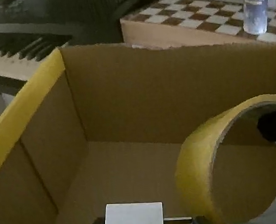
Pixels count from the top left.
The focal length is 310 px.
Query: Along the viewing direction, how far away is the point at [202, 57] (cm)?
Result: 25.4
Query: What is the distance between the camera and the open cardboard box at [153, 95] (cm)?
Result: 29.0
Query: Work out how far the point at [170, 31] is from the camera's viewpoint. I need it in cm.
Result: 47.6
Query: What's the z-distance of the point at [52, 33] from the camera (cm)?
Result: 59.5
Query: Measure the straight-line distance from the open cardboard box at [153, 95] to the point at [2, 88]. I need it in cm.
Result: 37.5
